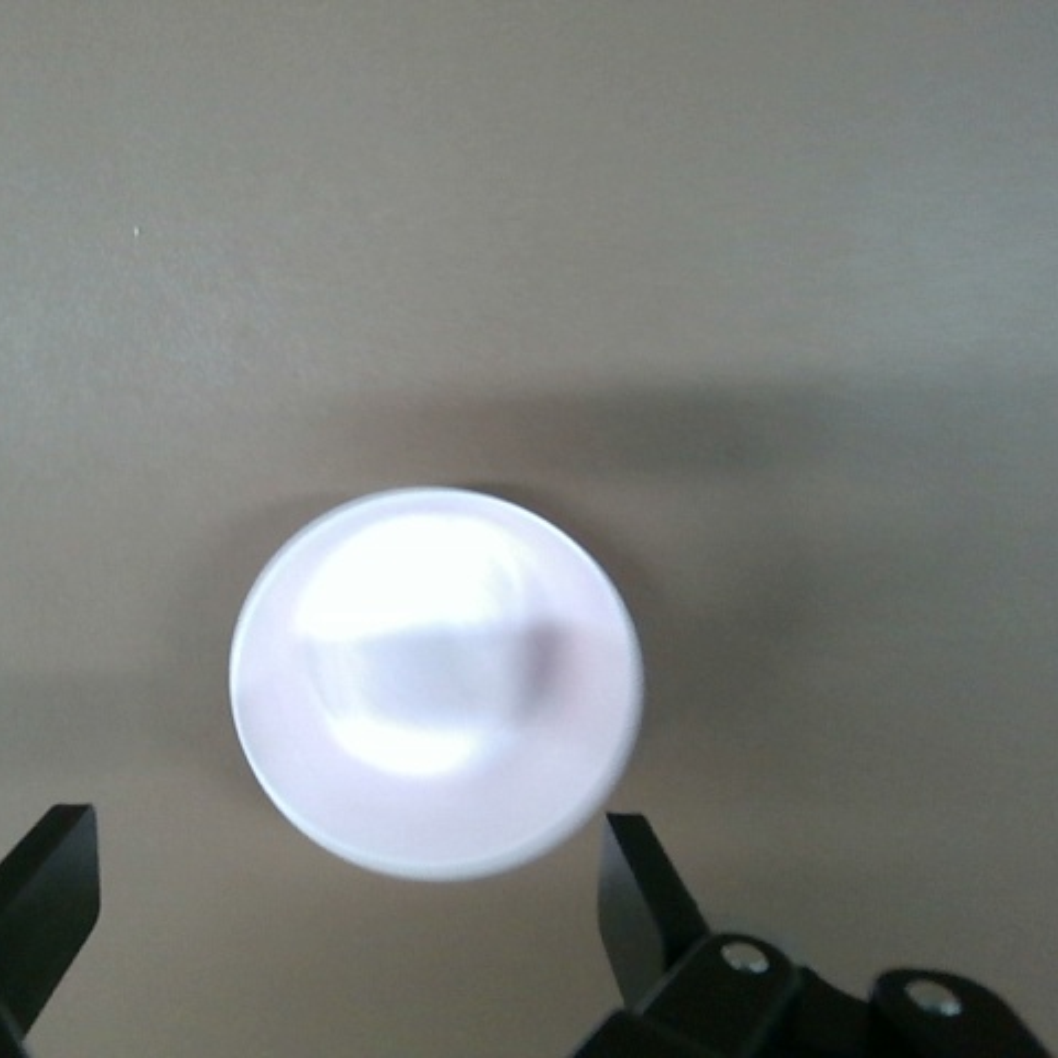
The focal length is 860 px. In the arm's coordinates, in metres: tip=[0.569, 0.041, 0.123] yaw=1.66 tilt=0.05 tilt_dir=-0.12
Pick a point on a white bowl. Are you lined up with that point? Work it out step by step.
White bowl: pixel (437, 660)
Where the gripper would land: (377, 673)
Gap right in the picture ≈ 0.020 m
Gap up in the picture ≈ 0.003 m
Picture right, in the arm's axes = (cos(yaw), sin(yaw)) = (cos(1.66), sin(1.66)) = (-0.089, 0.996)
Picture up, in the arm's axes = (-sin(yaw), cos(yaw)) = (-0.996, -0.089)
Move = gap right · picture right + gap up · picture up = 0.020 · (-0.089, 0.996) + 0.003 · (-0.996, -0.089) = (-0.005, 0.020) m
New position = tip + move = (0.569, 0.041) + (-0.005, 0.020) = (0.564, 0.061) m
Distance to move = √((-0.005)² + 0.020²) = 0.021 m
Lined up (within 0.02 m)? 0.021 ≥ 0.02, so no
